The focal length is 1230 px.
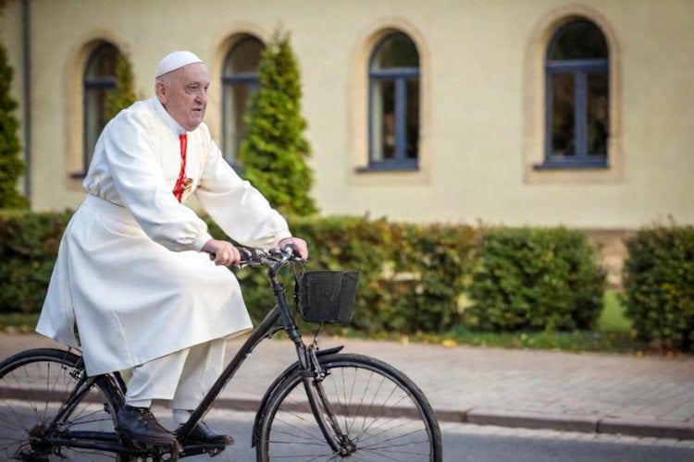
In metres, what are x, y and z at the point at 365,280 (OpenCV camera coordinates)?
(0.19, 0.50, 12.45)

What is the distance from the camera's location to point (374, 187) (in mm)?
18750

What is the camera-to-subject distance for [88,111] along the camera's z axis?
22156 millimetres

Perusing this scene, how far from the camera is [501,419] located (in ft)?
26.0

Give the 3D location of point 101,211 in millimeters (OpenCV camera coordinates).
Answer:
(-1045, -85, 5211)

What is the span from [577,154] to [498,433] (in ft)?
34.4

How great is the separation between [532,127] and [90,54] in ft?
28.1

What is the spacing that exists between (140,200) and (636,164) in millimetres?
12933

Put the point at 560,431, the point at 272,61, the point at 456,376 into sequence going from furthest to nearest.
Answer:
the point at 272,61, the point at 456,376, the point at 560,431

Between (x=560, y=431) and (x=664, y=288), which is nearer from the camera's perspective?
(x=560, y=431)

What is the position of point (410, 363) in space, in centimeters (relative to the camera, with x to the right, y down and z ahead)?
(53, 112, 1030)

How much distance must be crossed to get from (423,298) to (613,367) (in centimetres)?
277

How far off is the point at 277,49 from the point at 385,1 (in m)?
1.90

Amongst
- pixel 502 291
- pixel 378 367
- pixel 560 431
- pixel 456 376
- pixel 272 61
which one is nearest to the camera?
pixel 378 367

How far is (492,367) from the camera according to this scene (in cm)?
1013

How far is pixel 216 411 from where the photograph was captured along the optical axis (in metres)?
8.54

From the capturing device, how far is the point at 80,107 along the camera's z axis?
72.3 feet

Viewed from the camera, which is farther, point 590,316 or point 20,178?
point 20,178

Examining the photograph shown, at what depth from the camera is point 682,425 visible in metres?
7.46

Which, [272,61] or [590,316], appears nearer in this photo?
[590,316]

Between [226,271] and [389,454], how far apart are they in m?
1.03

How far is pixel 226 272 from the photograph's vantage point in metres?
5.19

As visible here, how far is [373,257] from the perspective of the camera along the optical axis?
12.5m
